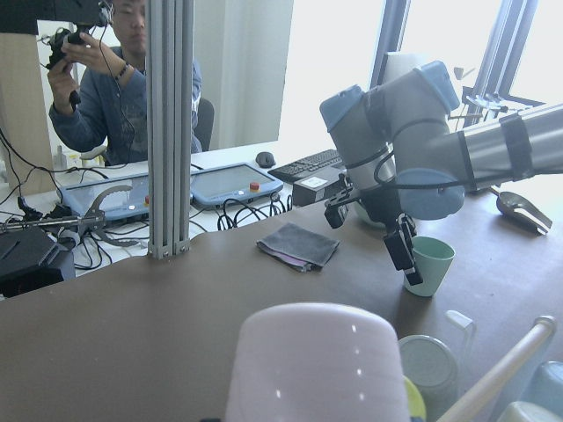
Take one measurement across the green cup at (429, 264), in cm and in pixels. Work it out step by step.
Physical size ~ 10.2 cm
Edge pixels: (423, 295), (435, 238)
Apparent size = sqrt((435 - 423)**2 + (295 - 238)**2) = 58 px
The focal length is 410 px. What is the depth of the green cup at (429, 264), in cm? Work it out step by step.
Depth = focal length * physical size / apparent size = 410 * 10.2 / 58 = 72.1 cm
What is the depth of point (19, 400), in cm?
43.7
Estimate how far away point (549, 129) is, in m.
0.45
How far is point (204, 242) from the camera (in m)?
0.78
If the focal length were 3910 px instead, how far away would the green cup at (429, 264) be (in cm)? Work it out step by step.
Depth = focal length * physical size / apparent size = 3910 * 10.2 / 58 = 687.6 cm
